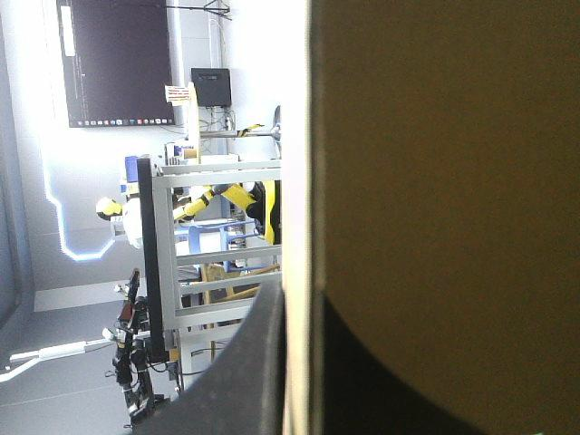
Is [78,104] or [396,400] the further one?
[78,104]

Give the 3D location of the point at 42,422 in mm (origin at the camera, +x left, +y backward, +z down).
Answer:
(1825, -3379, 1705)

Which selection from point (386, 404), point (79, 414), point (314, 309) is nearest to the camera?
point (386, 404)

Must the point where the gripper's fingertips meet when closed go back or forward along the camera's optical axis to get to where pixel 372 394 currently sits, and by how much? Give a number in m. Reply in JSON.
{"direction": "back", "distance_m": 0.053}

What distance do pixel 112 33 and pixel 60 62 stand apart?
76.3 cm

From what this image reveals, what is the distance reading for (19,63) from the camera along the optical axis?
5762 mm

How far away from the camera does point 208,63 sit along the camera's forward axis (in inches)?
243.81

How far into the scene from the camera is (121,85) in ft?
19.707

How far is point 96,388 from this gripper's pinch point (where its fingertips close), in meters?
4.221

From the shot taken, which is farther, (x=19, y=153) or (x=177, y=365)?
(x=19, y=153)

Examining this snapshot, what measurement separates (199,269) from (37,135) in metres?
3.592

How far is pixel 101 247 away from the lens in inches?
244.89

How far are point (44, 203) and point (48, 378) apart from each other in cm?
278.9

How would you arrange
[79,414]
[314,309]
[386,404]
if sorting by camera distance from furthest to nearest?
[79,414]
[314,309]
[386,404]

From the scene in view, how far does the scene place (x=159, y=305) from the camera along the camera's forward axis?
175.9cm

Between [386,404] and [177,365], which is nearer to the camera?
[386,404]

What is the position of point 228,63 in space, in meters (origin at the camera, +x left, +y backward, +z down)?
(0.761, -5.940, -1.737)

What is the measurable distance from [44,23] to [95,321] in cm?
379.1

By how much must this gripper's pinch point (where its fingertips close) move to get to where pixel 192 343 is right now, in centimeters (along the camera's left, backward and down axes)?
(39.3, -175.9, 58.7)

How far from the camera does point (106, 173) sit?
610.5 centimetres

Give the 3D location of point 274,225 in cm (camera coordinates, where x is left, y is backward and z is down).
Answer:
(9.4, -342.1, 23.2)

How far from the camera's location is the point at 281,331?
0.093m

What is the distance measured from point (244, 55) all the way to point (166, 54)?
1.450 meters

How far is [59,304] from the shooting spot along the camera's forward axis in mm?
5845

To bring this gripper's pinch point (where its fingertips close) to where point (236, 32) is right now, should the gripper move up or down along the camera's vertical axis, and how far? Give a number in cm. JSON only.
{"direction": "up", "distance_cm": 201.1}

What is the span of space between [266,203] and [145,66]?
3.590m

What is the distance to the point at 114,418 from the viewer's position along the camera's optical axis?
3.359 meters
